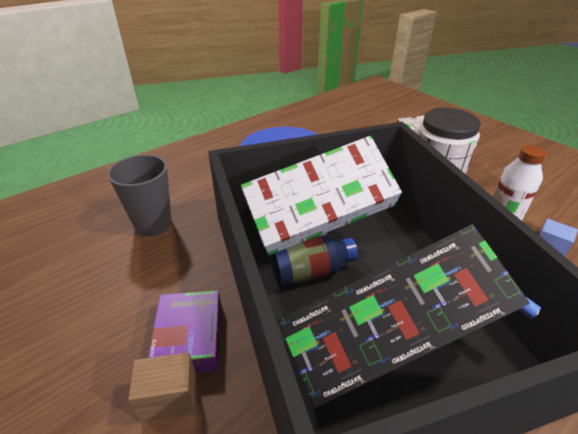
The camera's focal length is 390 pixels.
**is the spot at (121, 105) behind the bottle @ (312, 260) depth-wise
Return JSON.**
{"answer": true}

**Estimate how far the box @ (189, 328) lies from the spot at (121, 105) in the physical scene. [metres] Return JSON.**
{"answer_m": 2.618}

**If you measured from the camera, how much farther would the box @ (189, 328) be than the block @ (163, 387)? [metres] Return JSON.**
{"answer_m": 0.071}

